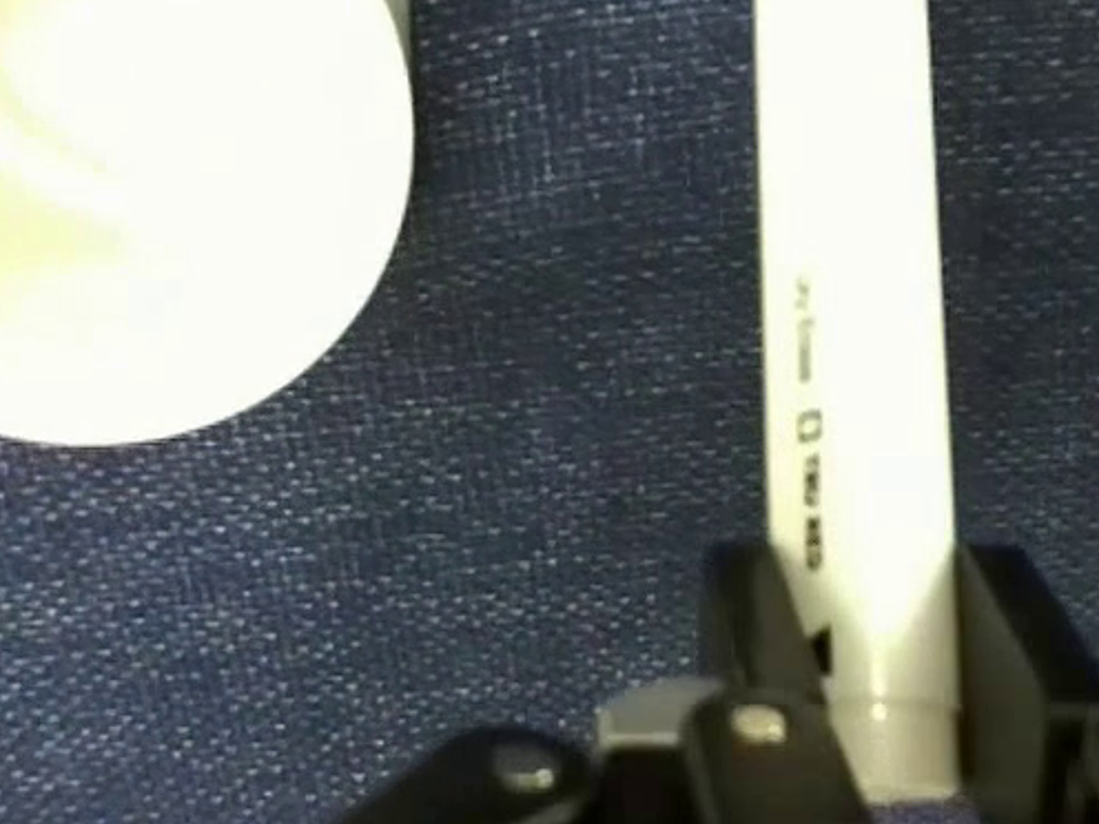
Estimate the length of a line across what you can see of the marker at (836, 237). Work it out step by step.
Actual size: about 1.9 cm
Opposite edges: (761, 241), (938, 233)
Size in pixels = sqrt((938 - 761)^2 + (241 - 233)^2) = 177 px
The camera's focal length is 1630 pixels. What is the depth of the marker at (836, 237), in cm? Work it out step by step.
Depth = focal length * actual size / size in pixels = 1630 * 1.9 / 177 = 17.5 cm
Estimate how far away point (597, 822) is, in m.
0.121
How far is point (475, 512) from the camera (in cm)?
36.6
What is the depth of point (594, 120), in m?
0.323
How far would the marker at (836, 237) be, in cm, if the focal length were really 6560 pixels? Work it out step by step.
Depth = focal length * actual size / size in pixels = 6560 * 1.9 / 177 = 70.4 cm
